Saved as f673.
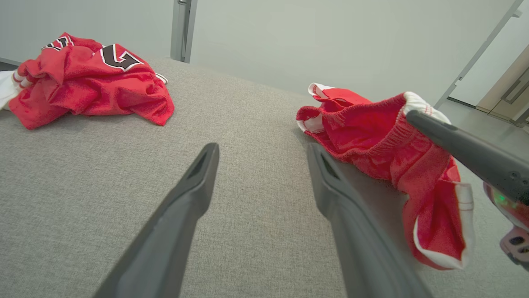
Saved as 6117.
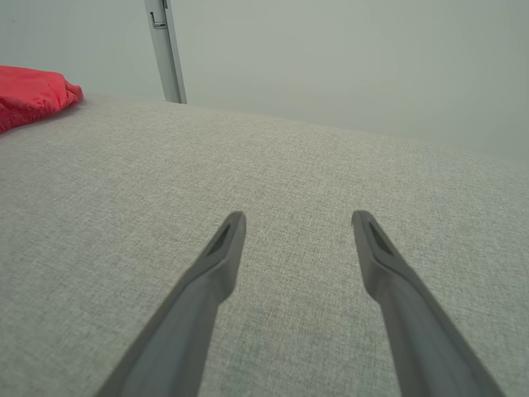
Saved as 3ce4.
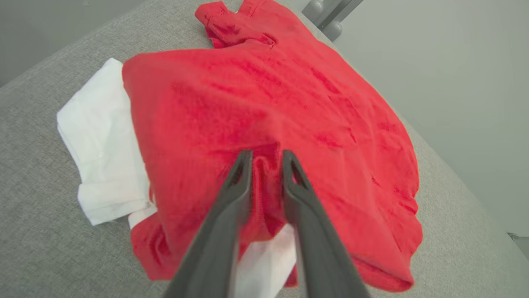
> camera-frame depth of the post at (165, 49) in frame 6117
In camera coordinates, the post at (165, 49) in frame 6117 has a depth of 66.9 cm.
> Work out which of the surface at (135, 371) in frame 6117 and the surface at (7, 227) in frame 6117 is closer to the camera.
Measured from the camera, the closer of the surface at (135, 371) in frame 6117 and the surface at (7, 227) in frame 6117 is the surface at (135, 371) in frame 6117.
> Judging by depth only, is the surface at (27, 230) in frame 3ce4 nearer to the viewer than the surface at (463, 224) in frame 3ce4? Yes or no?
Yes
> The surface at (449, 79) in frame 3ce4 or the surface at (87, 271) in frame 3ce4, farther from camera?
Comparing how far the surface at (449, 79) in frame 3ce4 and the surface at (87, 271) in frame 3ce4 are from the camera, the farther is the surface at (449, 79) in frame 3ce4.
